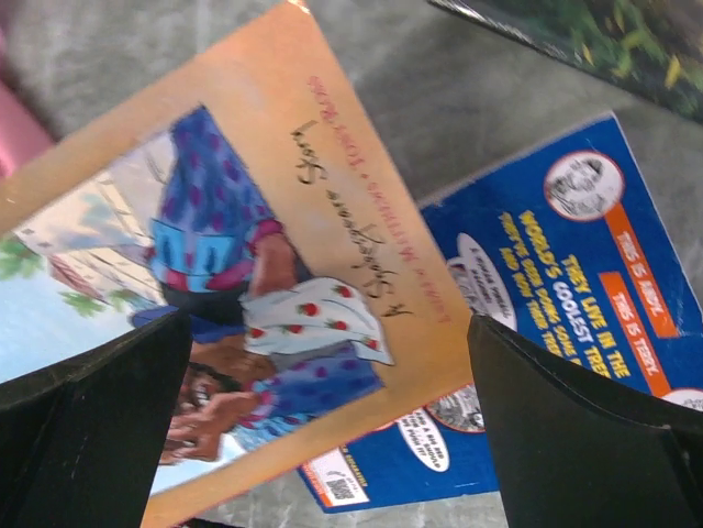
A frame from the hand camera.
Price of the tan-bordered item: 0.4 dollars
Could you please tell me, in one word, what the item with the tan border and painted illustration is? Book
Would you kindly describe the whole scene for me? A tan-bordered illustrated book overlaps a blue one with yellow and white text on a grey surface. A glossy dark item showing green leaves is partly visible at the top right, and part of something pink is at the left edge. Two dark gripper fingers reach in from the bottom corners.
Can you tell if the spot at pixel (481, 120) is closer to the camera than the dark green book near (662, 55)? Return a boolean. False
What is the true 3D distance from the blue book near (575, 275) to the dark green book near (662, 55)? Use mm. 75 mm
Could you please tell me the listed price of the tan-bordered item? 0.4 dollars
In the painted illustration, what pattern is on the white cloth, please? Red strawberries
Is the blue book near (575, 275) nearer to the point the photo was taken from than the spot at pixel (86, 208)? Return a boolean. False
